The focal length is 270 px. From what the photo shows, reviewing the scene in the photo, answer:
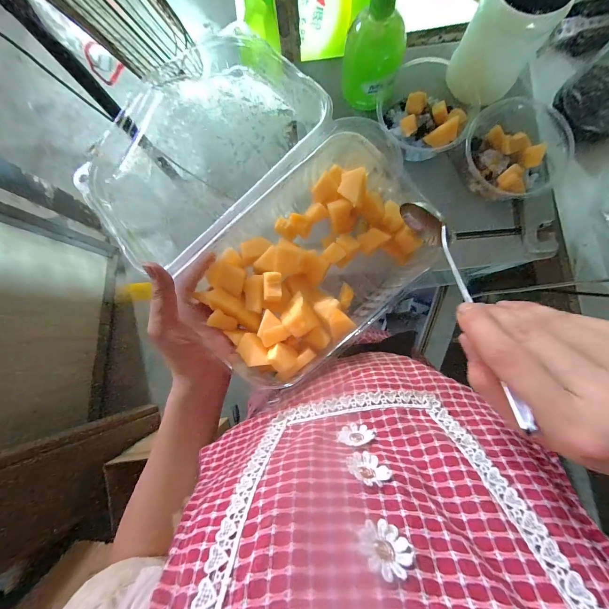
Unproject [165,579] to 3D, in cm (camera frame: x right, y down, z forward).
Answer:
(-7.2, 14.2, 13.9)

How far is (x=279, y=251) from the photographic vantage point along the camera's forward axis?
0.292 metres

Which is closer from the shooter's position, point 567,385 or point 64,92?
point 567,385

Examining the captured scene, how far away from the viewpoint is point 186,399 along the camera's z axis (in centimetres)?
27.5

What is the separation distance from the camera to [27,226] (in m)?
0.916

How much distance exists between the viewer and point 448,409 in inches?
8.76

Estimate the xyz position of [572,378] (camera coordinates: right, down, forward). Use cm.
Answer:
(13.4, 3.7, 13.4)

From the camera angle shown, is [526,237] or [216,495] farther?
[526,237]

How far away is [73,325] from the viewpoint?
117.7 centimetres

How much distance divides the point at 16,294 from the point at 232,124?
3.853 ft

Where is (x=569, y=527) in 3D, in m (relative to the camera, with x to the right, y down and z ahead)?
(0.151, 0.127, 0.153)

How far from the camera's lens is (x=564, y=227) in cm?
49.4

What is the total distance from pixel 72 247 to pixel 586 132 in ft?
5.124

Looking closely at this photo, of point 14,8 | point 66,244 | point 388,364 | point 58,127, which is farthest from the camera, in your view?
point 58,127

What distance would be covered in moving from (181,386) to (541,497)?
0.294 meters

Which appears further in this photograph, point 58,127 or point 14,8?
point 58,127

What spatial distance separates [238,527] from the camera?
153mm

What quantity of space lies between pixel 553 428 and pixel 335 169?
294mm

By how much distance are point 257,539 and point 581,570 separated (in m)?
0.168

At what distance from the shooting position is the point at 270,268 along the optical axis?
0.297 m

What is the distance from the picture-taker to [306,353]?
0.285 meters

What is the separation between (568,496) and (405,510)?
113 millimetres

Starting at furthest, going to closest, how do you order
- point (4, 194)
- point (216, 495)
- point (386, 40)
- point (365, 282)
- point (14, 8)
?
point (4, 194)
point (14, 8)
point (386, 40)
point (365, 282)
point (216, 495)
